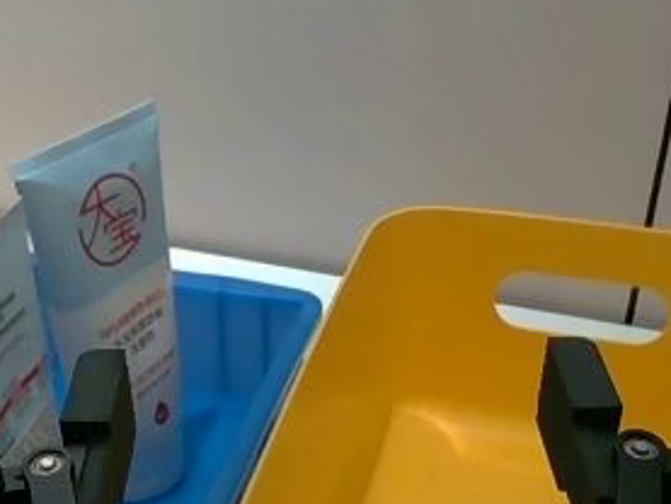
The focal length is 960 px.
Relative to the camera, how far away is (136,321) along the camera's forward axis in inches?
15.54

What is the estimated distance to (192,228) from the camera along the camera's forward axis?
630mm

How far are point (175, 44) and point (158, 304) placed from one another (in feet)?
0.700

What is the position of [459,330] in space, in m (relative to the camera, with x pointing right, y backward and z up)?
(0.057, -0.444, -0.037)

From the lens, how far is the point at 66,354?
38.2 centimetres

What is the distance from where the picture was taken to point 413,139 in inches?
21.60

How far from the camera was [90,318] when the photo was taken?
37.6 centimetres

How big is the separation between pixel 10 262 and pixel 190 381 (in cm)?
21.0

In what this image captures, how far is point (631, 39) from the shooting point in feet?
1.589

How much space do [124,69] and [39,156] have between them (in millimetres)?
252

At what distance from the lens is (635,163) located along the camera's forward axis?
0.518m

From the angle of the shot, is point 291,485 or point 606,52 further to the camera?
point 606,52

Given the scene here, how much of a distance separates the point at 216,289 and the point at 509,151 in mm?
184

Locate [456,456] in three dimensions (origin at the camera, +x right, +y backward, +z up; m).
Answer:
(0.058, -0.456, -0.098)

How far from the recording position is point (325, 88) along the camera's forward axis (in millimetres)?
548

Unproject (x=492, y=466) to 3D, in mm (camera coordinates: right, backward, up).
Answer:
(74, -450, -101)

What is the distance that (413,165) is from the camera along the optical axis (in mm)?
558

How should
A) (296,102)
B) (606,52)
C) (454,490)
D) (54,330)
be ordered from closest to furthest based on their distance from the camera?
(54,330), (454,490), (606,52), (296,102)

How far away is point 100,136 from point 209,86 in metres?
0.223

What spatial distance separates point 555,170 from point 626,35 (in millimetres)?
84

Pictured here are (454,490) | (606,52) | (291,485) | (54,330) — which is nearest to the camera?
(291,485)

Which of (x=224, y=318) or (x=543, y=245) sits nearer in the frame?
(x=543, y=245)

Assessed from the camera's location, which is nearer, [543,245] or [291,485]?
[291,485]
